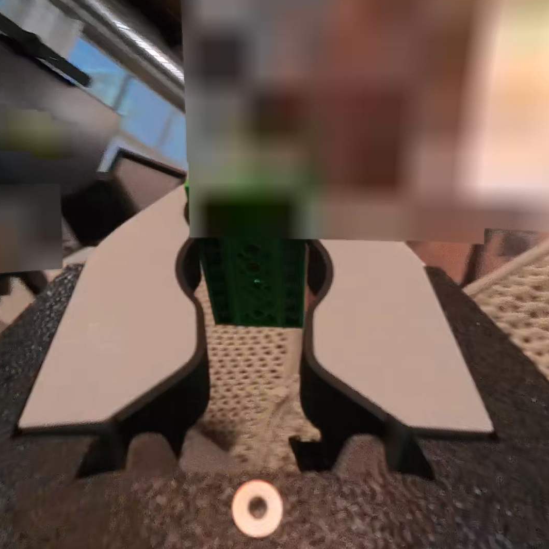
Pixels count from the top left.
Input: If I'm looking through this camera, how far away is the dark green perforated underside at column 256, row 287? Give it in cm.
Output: roughly 13 cm
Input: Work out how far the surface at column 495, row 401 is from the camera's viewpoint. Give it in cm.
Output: roughly 7 cm
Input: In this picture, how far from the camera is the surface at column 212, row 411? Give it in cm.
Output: roughly 40 cm
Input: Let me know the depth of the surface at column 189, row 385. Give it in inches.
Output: roughly 3 in
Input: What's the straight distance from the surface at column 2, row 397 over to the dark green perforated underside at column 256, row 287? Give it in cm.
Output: roughly 8 cm
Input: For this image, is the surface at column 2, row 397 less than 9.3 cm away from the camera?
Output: yes
